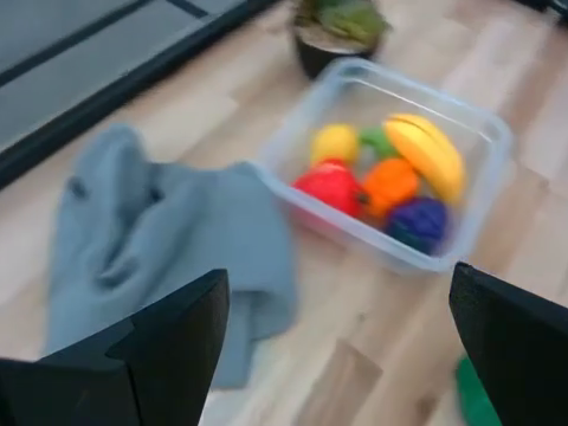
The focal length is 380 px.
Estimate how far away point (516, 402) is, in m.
0.08
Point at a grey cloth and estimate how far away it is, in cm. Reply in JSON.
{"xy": [160, 223], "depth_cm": 26.3}
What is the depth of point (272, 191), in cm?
28.7
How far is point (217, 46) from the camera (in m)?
0.46
